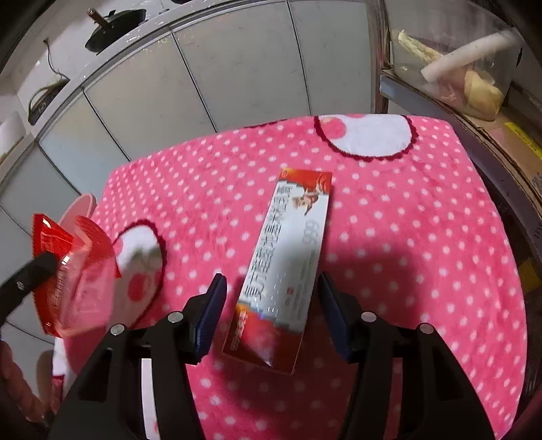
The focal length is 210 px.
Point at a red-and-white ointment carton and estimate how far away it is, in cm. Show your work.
Pixel: (301, 217)
Endpoints: (251, 258), (315, 275)
Apparent span = sqrt((315 - 251)^2 + (275 - 258)^2) = 66 px
Actual span ≈ 3.8 cm
Distance from the camera = focal length * actual span / apparent span = 210 * 3.8 / 66 = 12.1 cm
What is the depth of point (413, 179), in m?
0.154
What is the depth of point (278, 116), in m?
0.772
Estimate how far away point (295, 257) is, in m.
0.115
